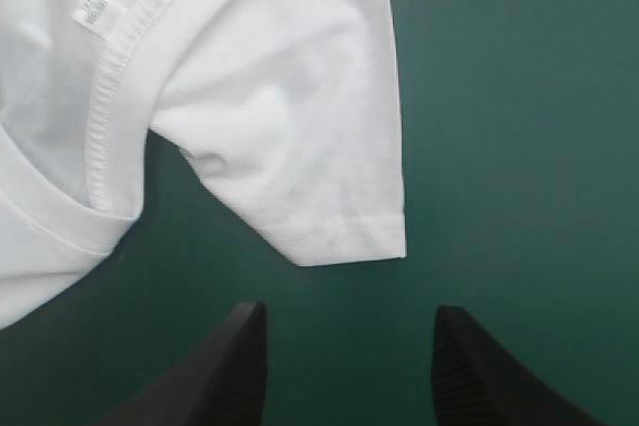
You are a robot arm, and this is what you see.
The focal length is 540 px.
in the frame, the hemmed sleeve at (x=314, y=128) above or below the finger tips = above
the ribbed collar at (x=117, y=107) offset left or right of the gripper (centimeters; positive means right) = -10
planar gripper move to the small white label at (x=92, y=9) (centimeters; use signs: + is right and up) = (-11, 7)
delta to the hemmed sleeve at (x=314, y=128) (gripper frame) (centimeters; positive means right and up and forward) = (-1, 2, 13)
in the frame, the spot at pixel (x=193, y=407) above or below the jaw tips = below
